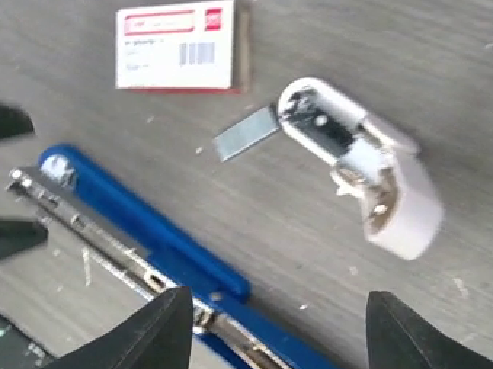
the red-and-white box distance from viewpoint: 10.3 inches
the stapler at (x=134, y=241) distance from viewpoint: 11.6 inches
breadth of the red-and-white box: 1.5 inches
the red-and-white box at (x=188, y=47)–the stapler at (x=134, y=241) distance: 4.0 inches
